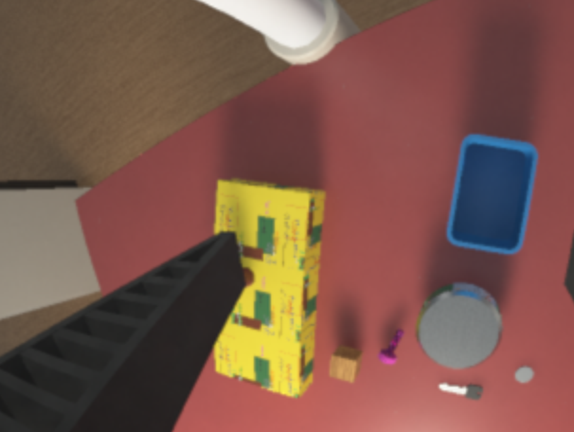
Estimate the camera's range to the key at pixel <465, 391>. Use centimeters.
38.3 cm

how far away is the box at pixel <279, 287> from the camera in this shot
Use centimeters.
41.6 cm

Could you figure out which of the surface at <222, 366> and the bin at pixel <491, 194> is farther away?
the surface at <222, 366>

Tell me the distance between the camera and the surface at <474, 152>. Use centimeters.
35.4 cm

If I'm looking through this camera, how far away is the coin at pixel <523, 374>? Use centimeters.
35.4 cm

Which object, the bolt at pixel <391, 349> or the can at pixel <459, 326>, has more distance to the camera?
the bolt

